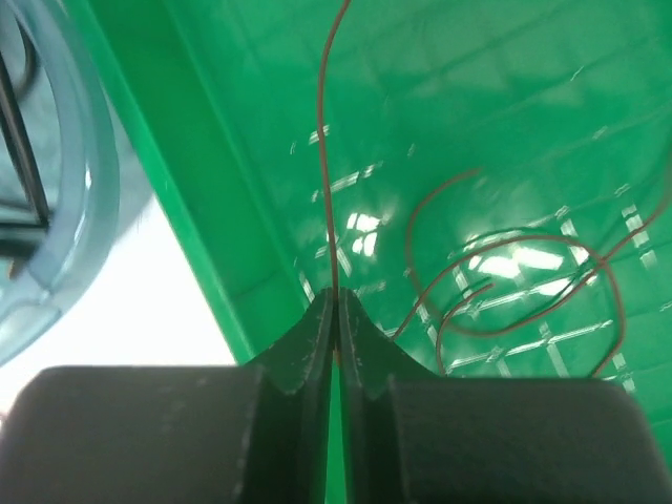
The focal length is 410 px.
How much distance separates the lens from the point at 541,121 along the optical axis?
186mm

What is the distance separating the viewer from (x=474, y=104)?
191 mm

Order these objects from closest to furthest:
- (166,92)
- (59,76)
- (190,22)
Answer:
(59,76), (166,92), (190,22)

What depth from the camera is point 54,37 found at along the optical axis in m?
0.141

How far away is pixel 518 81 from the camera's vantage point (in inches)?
7.29

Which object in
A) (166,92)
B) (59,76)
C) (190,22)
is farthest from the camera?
(190,22)

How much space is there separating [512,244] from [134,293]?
0.224m

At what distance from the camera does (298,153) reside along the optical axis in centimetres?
21.3

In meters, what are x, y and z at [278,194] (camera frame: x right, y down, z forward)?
(-0.031, -0.033, 0.218)

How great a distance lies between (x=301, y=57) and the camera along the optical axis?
0.206 m

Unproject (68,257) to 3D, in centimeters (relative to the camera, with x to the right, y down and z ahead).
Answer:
(-10.9, 0.0, 16.5)

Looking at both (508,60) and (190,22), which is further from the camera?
(190,22)

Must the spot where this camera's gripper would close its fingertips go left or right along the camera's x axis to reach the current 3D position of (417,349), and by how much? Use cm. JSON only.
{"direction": "right", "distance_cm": 4.4}

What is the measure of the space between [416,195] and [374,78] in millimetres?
61

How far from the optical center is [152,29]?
0.186 m

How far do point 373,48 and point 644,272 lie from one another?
165 mm

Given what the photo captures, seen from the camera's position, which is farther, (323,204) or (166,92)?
(323,204)

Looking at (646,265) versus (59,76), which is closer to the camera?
(59,76)

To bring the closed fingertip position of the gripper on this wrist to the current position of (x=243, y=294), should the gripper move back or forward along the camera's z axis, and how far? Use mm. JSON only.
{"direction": "forward", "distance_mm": 29}

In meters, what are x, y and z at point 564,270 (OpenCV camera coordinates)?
(0.108, 0.006, 0.194)

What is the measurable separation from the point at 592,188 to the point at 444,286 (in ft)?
0.265

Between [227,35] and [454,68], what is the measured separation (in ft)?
0.381

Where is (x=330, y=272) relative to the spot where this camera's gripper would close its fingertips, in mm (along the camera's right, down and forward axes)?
(-2, -9, 72)

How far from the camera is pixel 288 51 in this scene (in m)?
0.207

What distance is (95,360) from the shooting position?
0.909 feet

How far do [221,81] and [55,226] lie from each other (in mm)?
108

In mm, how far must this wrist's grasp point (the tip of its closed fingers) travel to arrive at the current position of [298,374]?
73
